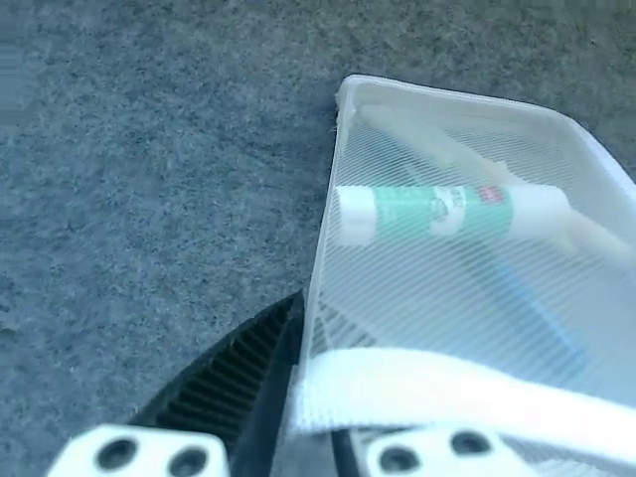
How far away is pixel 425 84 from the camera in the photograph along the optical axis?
0.263 m

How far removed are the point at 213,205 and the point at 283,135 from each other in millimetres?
56

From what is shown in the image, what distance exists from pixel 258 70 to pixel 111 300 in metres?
0.152

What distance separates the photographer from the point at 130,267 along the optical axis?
0.779 ft

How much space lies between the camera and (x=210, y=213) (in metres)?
0.244

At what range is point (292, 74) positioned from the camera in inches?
10.34

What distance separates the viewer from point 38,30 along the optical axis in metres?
0.264

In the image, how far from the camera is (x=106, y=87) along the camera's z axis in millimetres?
258

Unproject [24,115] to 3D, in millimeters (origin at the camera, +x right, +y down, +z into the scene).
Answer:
(-164, -67, 253)

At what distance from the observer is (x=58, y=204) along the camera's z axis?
0.799 feet

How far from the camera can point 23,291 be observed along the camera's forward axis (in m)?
0.234

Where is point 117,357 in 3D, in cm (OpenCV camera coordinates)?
(-10.0, 6.2, 22.8)

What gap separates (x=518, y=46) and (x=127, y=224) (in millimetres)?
250

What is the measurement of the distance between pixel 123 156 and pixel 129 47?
68 millimetres

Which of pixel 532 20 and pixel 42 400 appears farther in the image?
pixel 532 20

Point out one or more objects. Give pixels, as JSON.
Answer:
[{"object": "mesh pouch", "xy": [467, 298]}]
